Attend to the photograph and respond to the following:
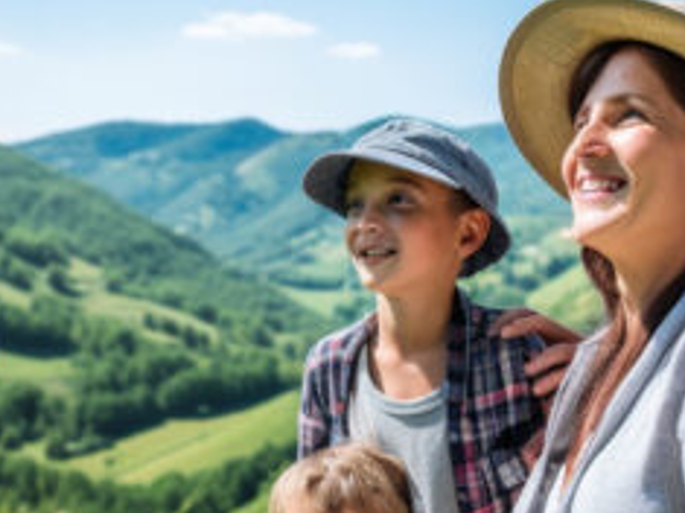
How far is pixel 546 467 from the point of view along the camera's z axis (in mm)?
1993

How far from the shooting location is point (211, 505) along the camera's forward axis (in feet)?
252

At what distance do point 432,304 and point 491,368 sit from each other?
10.1 inches

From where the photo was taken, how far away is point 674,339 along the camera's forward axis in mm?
1813

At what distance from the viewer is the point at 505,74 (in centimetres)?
247

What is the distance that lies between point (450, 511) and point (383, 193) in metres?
0.84

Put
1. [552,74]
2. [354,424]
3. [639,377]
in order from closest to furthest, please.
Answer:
[639,377] → [552,74] → [354,424]

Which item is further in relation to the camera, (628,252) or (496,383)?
(496,383)

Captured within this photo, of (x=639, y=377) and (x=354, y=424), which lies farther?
(x=354, y=424)

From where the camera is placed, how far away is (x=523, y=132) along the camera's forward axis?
2.61 metres

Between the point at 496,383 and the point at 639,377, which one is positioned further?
the point at 496,383

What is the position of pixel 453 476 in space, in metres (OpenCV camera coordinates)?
(0.27, 0.53, 2.65)

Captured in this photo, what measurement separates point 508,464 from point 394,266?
594 mm

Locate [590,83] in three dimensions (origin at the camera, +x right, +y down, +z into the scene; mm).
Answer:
(504, -353, 2188)

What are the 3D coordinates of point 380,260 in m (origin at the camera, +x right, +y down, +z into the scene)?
(0.10, 0.01, 2.88)

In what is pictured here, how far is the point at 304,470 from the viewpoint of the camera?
262 centimetres

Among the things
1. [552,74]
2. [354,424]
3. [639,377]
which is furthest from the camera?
[354,424]

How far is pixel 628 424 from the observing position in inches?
70.6

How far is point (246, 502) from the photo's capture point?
79.5 m

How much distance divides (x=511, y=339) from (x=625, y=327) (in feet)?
2.19

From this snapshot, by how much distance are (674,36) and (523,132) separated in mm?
648

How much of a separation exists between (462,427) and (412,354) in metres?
0.29

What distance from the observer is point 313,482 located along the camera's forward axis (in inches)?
102
